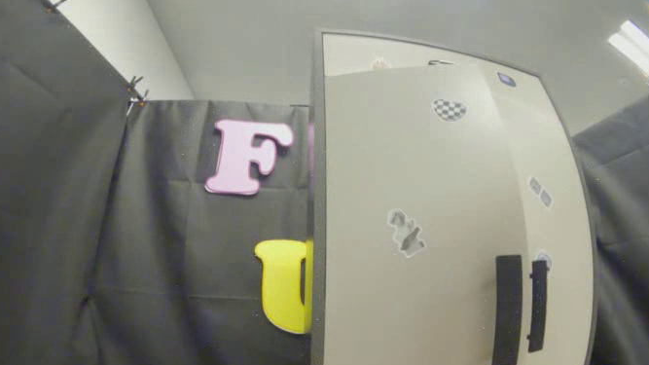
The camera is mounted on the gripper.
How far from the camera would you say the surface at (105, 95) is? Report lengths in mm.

937 mm

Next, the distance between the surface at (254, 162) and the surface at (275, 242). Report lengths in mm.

375 mm

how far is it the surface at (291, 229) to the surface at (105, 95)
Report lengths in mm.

925 mm

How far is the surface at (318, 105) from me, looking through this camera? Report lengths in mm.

540 mm

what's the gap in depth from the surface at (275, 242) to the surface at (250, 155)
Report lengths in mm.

190 mm

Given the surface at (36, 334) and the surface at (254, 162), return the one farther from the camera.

The surface at (254, 162)

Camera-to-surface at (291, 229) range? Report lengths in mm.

1037 mm

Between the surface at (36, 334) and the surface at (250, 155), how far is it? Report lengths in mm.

981 mm

